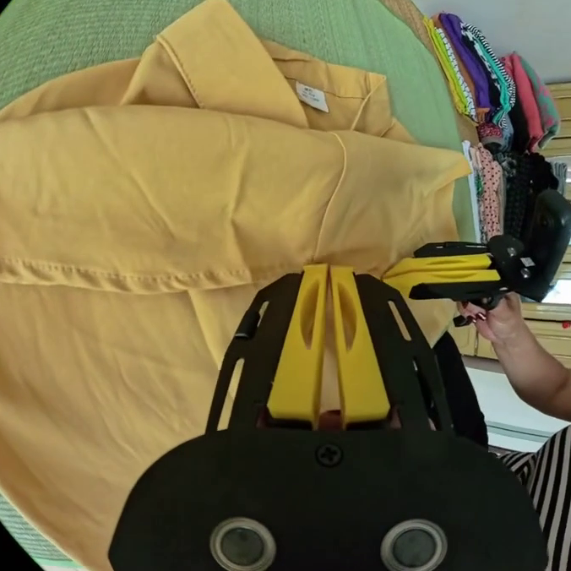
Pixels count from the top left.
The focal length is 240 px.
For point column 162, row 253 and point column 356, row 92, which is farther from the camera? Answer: Point column 356, row 92.
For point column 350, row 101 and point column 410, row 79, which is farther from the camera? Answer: Point column 410, row 79.
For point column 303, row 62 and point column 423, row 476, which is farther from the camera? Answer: Point column 303, row 62.
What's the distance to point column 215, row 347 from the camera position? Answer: Approx. 0.108 m.
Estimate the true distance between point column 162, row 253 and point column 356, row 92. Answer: Approx. 0.201 m.
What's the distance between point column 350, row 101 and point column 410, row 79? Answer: Approx. 0.205 m.
